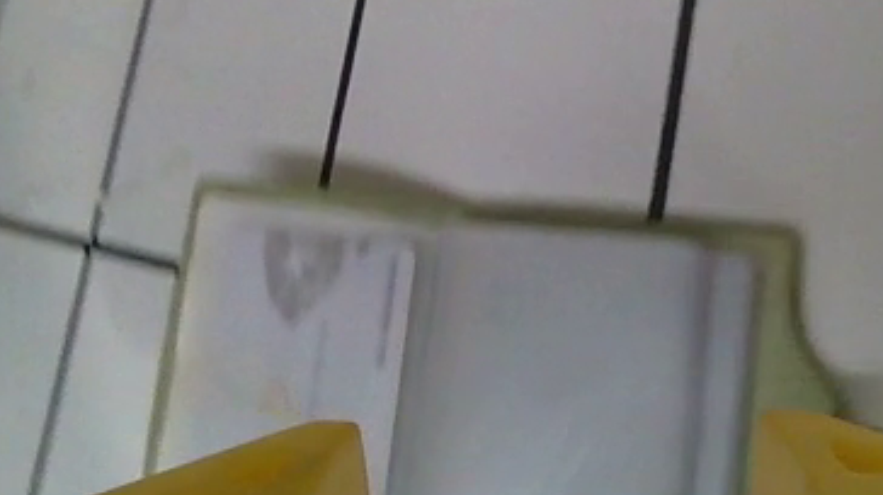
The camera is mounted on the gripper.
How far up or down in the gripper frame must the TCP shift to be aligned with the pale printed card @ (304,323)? 3.1 inches down.
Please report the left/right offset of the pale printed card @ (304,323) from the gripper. 2.3 inches left.
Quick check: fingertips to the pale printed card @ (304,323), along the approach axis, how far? Around 4.7 inches.
